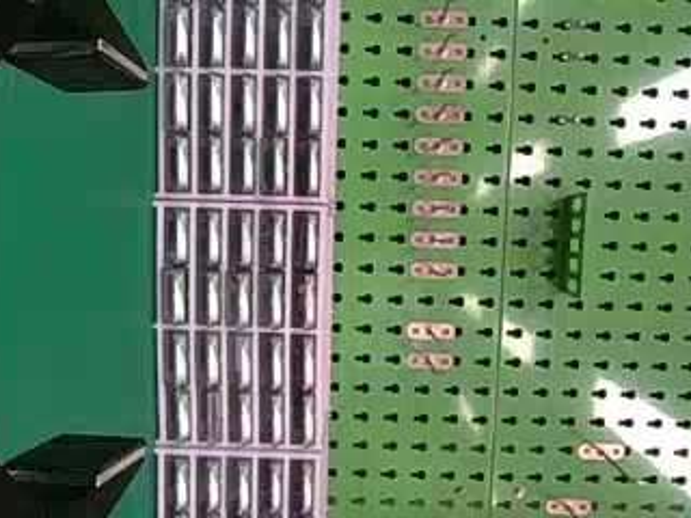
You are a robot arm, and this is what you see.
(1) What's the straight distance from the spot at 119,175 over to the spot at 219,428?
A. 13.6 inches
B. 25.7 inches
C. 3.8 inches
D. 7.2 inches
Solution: A. 13.6 inches
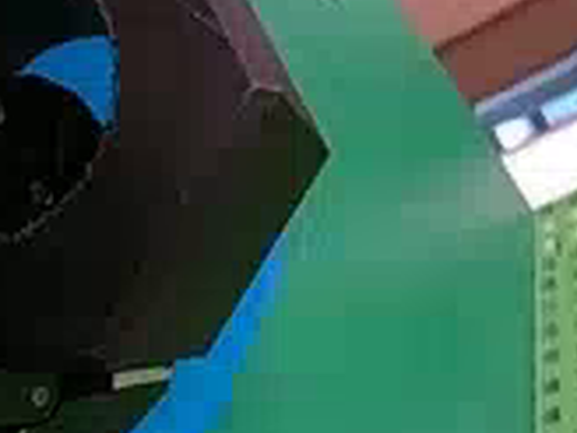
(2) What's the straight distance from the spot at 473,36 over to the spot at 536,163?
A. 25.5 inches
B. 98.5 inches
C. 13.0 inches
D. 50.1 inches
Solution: D. 50.1 inches
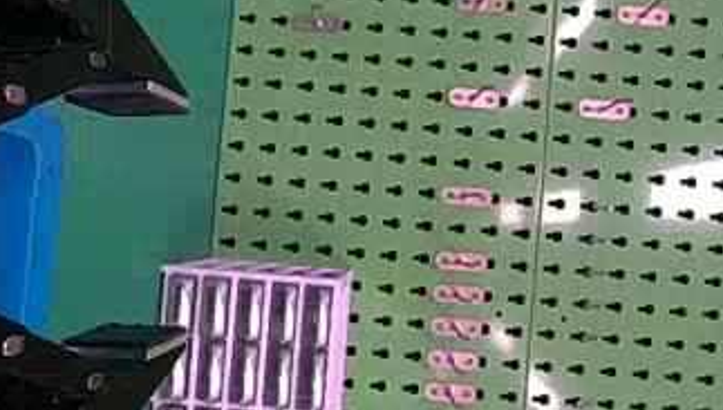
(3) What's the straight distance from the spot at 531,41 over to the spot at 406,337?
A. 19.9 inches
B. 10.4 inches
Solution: A. 19.9 inches
